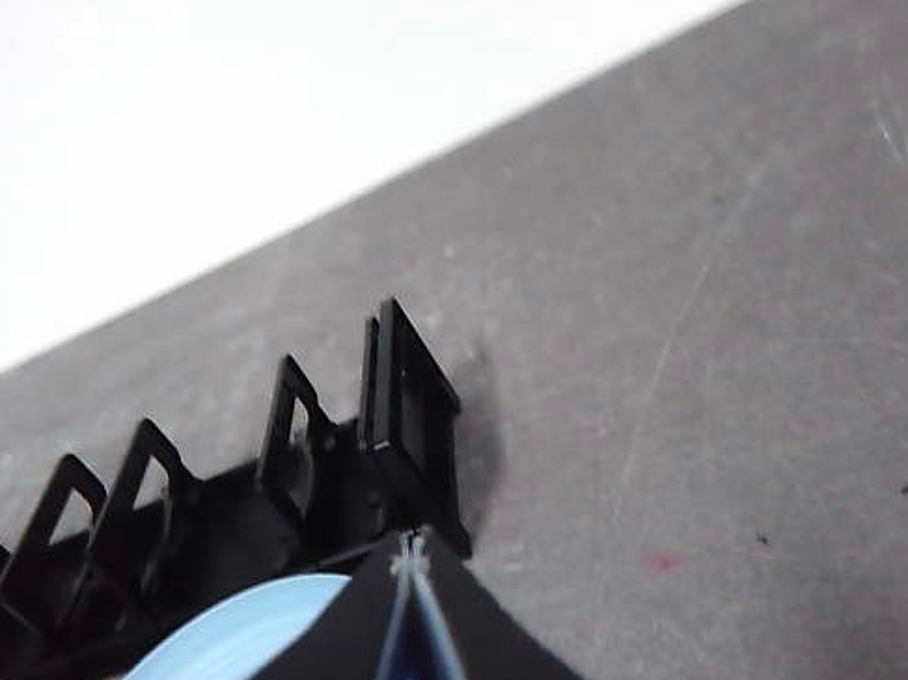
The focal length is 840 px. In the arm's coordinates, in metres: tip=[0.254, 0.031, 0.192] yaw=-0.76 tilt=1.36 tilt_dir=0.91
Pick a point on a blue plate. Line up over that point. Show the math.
Blue plate: at (220, 647)
Where the gripper would land: below the picture
Gap right in the picture ≈ -0.174 m
Gap up in the picture ≈ 0.157 m
Picture right, in the arm's axes = (cos(yaw), sin(yaw)) = (cos(-0.76), sin(-0.76)) = (0.725, -0.689)
Picture up, in the arm's axes = (-sin(yaw), cos(yaw)) = (0.689, 0.725)
Move = gap right · picture right + gap up · picture up = -0.174 · (0.725, -0.689) + 0.157 · (0.689, 0.725) = (-0.018, 0.234) m
Target = tip + move = (0.254, 0.031) + (-0.018, 0.234) = (0.236, 0.265) m
Distance to move = √((-0.018)² + 0.234²) = 0.235 m
Lined up before moving (within 0.02 m)? 0.235 ≥ 0.02, so no
